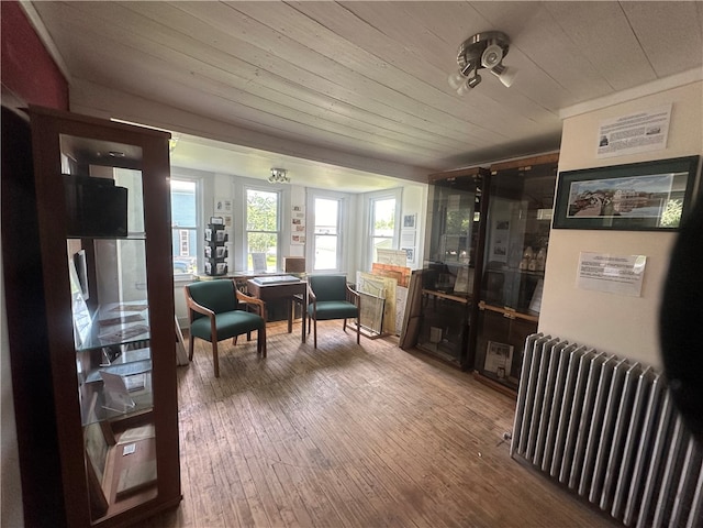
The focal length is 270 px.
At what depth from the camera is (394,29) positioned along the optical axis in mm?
1041

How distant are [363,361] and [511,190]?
2.22m

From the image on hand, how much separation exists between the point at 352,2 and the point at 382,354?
294 centimetres

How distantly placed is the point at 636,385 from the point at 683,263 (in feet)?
2.12

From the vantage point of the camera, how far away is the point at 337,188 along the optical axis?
4.72 meters

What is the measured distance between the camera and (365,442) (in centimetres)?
179

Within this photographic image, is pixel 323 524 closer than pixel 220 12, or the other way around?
pixel 220 12

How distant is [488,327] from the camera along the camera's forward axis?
8.79ft

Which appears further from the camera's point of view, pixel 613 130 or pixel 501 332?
pixel 501 332

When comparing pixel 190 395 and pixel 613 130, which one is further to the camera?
pixel 190 395

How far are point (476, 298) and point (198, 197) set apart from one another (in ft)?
12.5

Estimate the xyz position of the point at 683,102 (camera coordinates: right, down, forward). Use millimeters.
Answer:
(1521, -737, 1257)

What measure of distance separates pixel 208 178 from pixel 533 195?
3932 mm

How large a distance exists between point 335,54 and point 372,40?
7.4 inches

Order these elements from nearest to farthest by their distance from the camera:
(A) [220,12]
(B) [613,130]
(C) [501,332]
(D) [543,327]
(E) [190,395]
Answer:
(A) [220,12] < (B) [613,130] < (D) [543,327] < (E) [190,395] < (C) [501,332]

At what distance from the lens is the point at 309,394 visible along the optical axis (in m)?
2.30

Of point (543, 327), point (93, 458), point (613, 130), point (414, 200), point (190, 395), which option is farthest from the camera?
point (414, 200)

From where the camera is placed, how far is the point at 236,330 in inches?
104

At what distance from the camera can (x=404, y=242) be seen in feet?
13.4

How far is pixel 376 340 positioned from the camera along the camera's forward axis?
3.58m

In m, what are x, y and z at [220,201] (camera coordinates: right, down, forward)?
(-1.90, -0.90, 3.97)

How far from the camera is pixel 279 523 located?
4.19 feet

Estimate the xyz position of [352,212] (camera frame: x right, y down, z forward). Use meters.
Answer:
(0.01, -0.96, 5.15)
